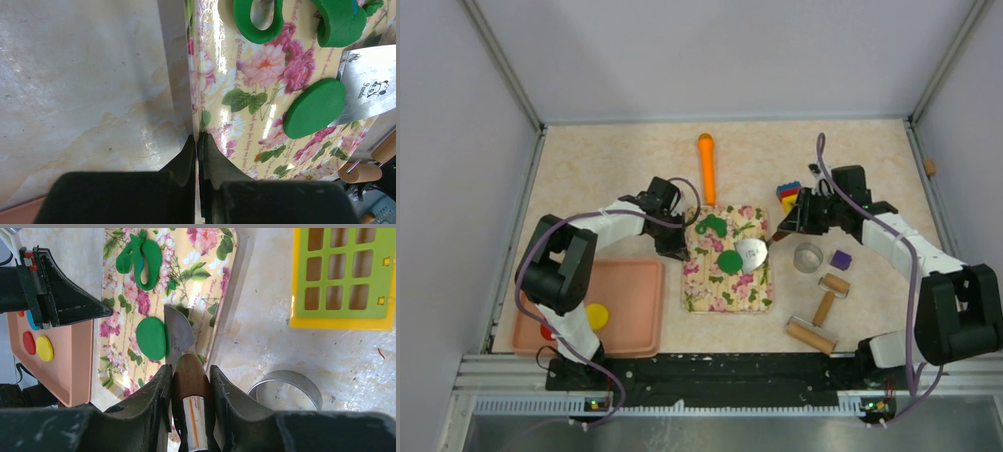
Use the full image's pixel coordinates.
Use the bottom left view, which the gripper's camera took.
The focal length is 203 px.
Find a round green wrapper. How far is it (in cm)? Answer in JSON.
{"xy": [151, 337], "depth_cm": 29.3}
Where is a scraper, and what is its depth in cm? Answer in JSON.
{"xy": [179, 333], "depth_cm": 26.0}
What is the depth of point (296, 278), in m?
0.16
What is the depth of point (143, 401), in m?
0.08
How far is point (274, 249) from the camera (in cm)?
19.5
